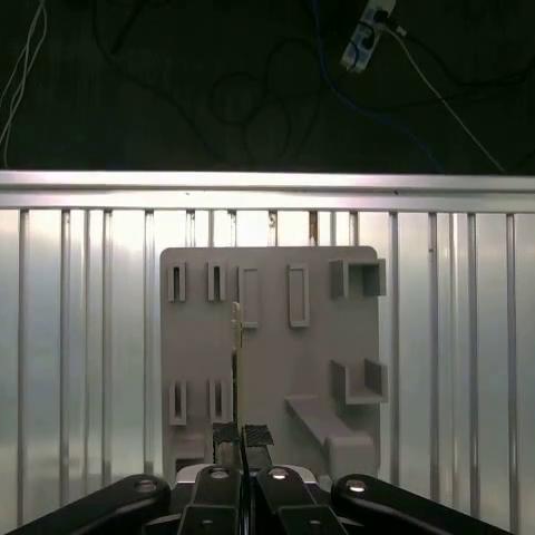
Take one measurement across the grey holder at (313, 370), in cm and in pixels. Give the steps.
True size ≈ 19.9 cm
Edges: (161, 365), (378, 362)
Apparent size = √((378 − 161)² + (365 − 362)²) = 217 px
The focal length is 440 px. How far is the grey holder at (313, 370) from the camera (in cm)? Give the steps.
Depth = focal length × true size ÷ apparent size = 440 × 19.9 ÷ 217 = 40.4 cm
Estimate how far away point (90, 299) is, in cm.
42.2
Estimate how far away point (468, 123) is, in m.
1.291
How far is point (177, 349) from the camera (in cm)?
41.5
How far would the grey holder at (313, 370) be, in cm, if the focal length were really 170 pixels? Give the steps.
Depth = focal length × true size ÷ apparent size = 170 × 19.9 ÷ 217 = 15.6 cm
